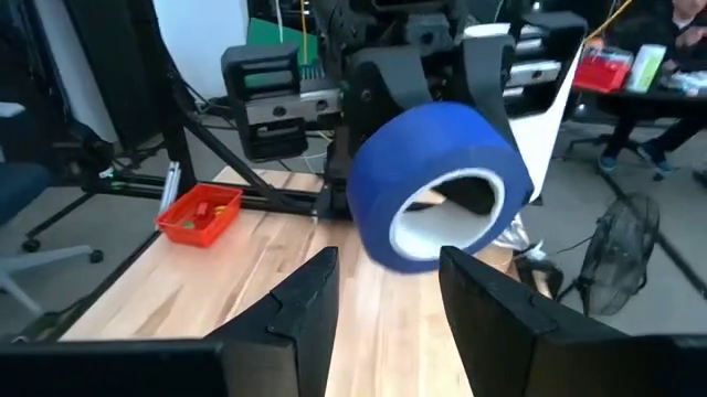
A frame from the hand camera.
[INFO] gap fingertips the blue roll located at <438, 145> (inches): 1.5
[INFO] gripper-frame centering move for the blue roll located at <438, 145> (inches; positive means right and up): (0.5, 1.3)
